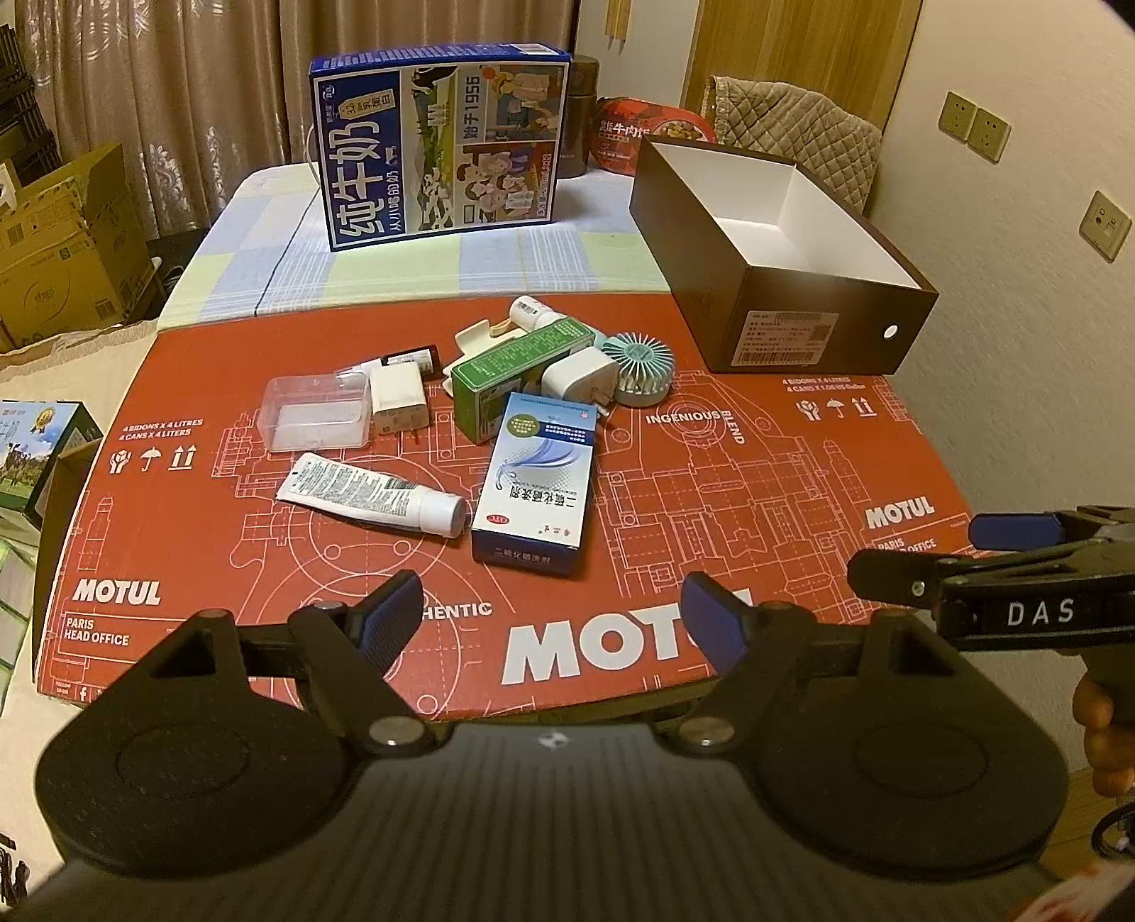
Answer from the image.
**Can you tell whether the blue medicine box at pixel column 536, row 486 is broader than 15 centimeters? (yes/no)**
no

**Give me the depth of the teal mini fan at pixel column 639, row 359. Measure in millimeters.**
421 millimeters

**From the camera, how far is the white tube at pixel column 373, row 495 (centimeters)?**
33.6 centimeters

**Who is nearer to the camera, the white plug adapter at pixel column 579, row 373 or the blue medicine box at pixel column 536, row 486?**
the blue medicine box

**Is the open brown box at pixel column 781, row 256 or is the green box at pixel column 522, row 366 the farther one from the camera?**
the open brown box

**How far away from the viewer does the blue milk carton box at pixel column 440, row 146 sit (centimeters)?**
49.9 centimeters

